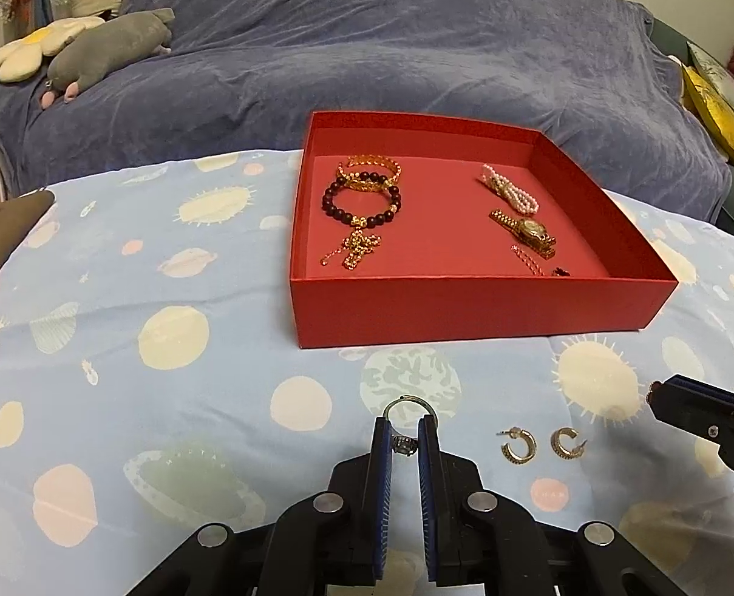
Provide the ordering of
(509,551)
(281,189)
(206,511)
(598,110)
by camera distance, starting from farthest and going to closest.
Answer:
1. (598,110)
2. (281,189)
3. (206,511)
4. (509,551)

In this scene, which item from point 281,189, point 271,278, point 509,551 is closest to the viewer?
point 509,551

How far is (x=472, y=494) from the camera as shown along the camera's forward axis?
0.073 metres

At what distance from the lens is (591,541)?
52 millimetres

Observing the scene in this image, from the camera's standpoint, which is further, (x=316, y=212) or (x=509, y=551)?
(x=316, y=212)

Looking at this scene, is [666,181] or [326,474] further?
[666,181]

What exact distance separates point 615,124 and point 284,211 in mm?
880

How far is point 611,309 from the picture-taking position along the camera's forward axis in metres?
0.198

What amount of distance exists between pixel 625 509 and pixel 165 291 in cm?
29.4

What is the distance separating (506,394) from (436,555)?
0.136 metres

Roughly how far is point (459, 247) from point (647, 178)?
86.6 centimetres

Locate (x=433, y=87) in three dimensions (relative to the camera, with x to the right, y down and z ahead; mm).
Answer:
(125, -442, 689)

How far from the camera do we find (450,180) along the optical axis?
1.109 ft

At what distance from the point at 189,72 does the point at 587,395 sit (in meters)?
0.924

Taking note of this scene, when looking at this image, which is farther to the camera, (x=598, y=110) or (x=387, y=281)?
(x=598, y=110)

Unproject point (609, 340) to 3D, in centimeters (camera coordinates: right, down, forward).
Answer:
(16.1, 2.6, 21.3)

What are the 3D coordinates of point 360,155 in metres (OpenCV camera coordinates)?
(-0.008, -0.143, 0.359)

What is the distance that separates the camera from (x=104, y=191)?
12.27 inches

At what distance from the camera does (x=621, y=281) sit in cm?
18.0

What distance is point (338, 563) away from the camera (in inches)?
2.34

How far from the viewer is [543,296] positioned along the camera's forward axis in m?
0.184

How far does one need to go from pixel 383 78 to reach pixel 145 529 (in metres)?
0.799

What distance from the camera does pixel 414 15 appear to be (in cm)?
87.2
